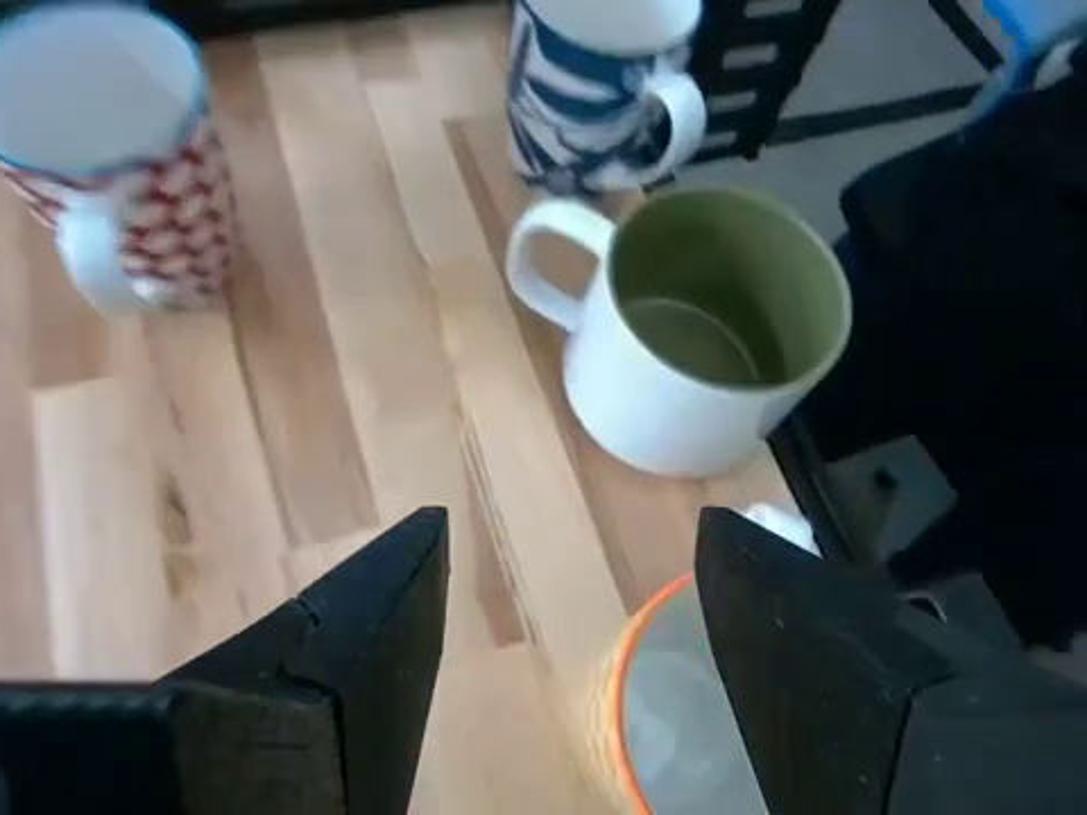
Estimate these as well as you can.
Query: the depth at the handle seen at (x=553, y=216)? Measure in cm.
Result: About 29.3 centimeters.
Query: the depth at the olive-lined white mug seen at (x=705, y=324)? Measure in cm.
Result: About 36.3 centimeters.
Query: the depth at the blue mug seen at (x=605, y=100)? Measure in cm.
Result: About 31.8 centimeters.
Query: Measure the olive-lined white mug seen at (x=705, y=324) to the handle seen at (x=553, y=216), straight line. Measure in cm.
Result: About 11.0 centimeters.
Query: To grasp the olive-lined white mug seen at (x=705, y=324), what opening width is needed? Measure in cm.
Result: About 10.9 centimeters.
